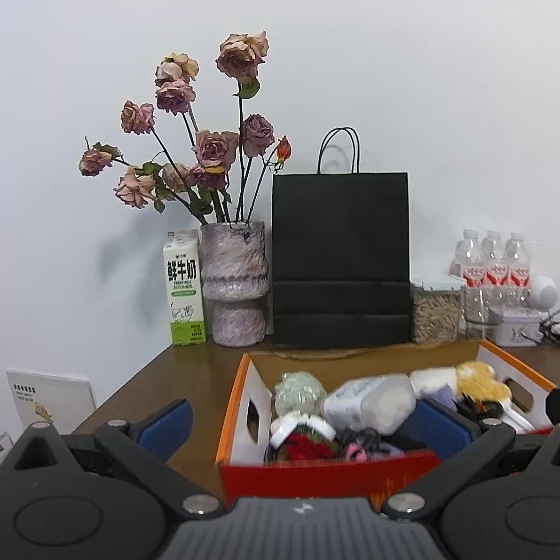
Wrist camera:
Locate the yellow plush located at [476, 378] first; is the milk carton located at [180, 249] on its left or right side in the image?
[A] left
[B] right
[A]
The white bottle located at [517, 255] is the destination. Which way should the milk carton located at [180, 249] be pushed: left or right?
[A] right
[B] left
[A]
Which direction in the image, down or up, should the yellow plush located at [476, 378] be moved toward the milk carton located at [180, 249]?
[A] up
[B] down
[A]
Along the camera's depth axis, is the milk carton located at [180, 249] farther or closer than the yellow plush located at [476, 378]?
[A] closer
[B] farther
[B]
Determine whether the white bottle located at [517, 255] is down or up from the yellow plush located at [476, 378] in the image.
[A] down
[B] up
[B]
Suppose the white bottle located at [517, 255] doesn't move. Would the yellow plush located at [476, 378] have to travel farther from the camera or closer to the camera to reach it?
[A] farther
[B] closer
[A]
